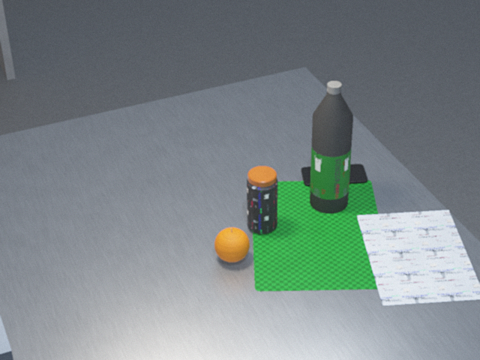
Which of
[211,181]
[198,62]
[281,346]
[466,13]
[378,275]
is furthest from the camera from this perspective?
[466,13]

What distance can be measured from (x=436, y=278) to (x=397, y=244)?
12.9 cm

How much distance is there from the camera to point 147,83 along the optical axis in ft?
15.108

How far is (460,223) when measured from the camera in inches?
85.46

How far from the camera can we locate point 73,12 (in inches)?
206.39

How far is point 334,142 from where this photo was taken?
6.874 ft

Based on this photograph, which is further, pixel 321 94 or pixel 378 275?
pixel 321 94

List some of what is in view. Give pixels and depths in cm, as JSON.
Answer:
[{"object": "jar", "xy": [262, 199], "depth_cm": 208.7}]

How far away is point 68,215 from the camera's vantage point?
87.26 inches

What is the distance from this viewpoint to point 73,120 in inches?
100.39

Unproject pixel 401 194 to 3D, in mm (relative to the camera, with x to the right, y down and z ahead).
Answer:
(375, 34, 2263)

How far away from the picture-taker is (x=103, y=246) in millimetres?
2125

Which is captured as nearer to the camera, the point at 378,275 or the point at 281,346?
the point at 281,346

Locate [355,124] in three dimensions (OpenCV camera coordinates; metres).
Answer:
(0.298, -0.142, 2.512)

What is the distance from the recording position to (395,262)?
2.066 meters

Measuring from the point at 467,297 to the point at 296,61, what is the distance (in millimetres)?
2912

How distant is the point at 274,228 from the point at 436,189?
187.7cm

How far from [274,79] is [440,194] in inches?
54.38
